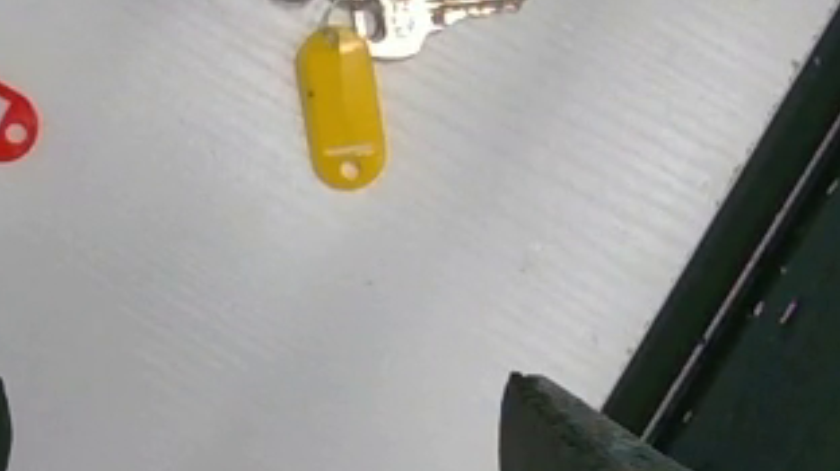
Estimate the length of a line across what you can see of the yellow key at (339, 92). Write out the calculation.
Real size ~ 4.9 cm
Endpoints: (330, 27), (353, 189)
Size in the image = sqrt((353 - 330)**2 + (189 - 27)**2) = 164 px
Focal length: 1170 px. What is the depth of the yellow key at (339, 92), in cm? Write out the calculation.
Depth = focal length * real size / size in the image = 1170 * 4.9 / 164 = 35.0 cm
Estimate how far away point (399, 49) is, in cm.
35.4
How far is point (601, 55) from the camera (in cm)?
35.6
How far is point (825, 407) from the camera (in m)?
0.366
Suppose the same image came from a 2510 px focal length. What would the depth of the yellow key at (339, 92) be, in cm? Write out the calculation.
Depth = focal length * real size / size in the image = 2510 * 4.9 / 164 = 75.0 cm
